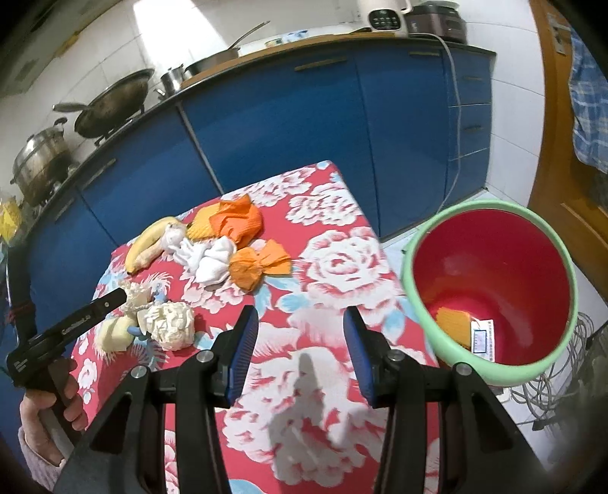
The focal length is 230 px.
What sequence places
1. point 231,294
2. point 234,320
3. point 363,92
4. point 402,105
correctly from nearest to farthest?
point 234,320 < point 231,294 < point 363,92 < point 402,105

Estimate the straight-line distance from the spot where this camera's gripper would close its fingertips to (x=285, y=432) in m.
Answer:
0.099

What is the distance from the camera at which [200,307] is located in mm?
249

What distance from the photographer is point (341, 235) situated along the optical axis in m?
0.267

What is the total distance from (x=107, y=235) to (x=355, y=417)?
762 mm

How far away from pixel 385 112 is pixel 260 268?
62.8 centimetres

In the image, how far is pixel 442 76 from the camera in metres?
0.534

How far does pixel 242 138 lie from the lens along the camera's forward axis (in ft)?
1.725

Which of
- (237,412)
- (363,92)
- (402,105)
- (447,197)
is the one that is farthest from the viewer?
(447,197)

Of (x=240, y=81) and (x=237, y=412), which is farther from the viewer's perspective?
(x=240, y=81)

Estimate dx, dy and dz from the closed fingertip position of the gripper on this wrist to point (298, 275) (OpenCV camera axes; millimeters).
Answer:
(-5, -12, 115)

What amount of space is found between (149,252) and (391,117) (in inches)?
28.84

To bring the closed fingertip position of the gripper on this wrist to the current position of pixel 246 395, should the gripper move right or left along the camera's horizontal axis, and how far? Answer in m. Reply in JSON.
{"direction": "left", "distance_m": 0.048}

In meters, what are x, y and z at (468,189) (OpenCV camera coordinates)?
(0.834, -0.314, 0.926)

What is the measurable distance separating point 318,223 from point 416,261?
132 mm

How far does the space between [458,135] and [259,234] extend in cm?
91.8

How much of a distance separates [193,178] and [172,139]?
12.4cm

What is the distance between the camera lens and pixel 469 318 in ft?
1.173

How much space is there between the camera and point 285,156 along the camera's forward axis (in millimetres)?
594

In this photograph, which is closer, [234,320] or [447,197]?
[234,320]

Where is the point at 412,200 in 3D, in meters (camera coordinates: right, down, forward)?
(0.441, -0.206, 0.846)

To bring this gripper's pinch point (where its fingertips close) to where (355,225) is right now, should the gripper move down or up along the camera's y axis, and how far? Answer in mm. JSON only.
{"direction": "up", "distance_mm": 68}

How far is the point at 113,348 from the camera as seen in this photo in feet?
0.718

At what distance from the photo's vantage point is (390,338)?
0.553 ft

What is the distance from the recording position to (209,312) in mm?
240

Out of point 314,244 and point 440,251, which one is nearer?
point 314,244

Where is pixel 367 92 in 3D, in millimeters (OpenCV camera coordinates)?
(184, -453, 532)
